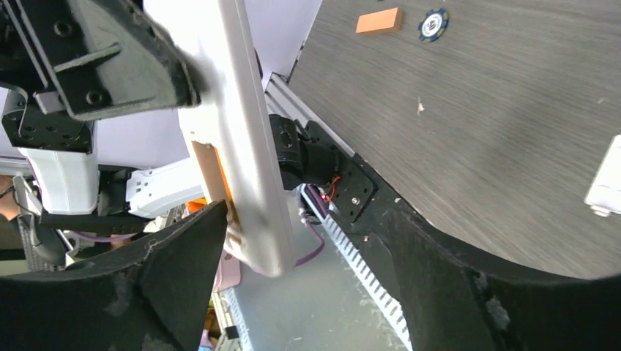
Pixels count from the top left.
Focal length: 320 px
distance gripper fingertips→the white plastic battery cover at pixel (x=206, y=23)? [centimeters] Round it. Format: JSON Answer: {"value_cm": 9}
